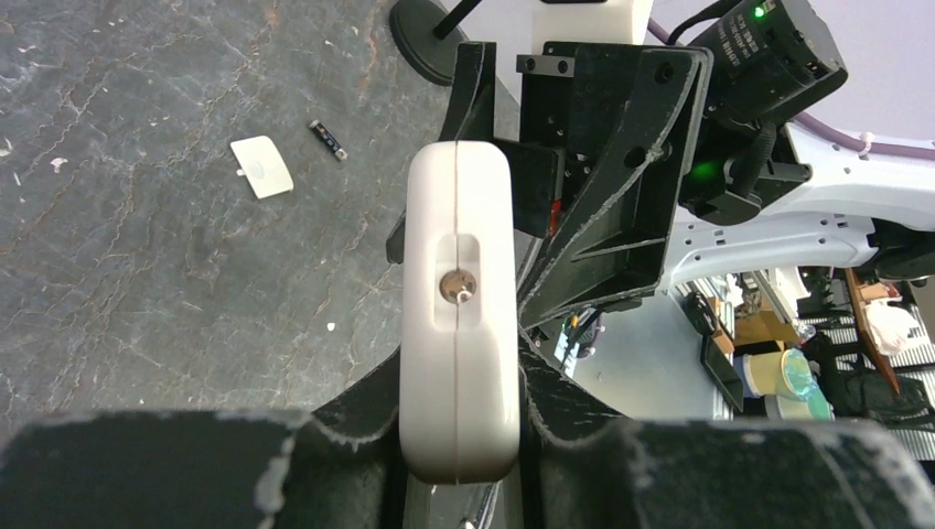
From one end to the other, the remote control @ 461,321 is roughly 52 millimeters.
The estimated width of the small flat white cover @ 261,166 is 37 millimeters.
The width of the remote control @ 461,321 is 17 millimeters.
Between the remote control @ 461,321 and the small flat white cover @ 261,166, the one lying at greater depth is the small flat white cover.
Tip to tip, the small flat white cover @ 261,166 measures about 52 millimeters.
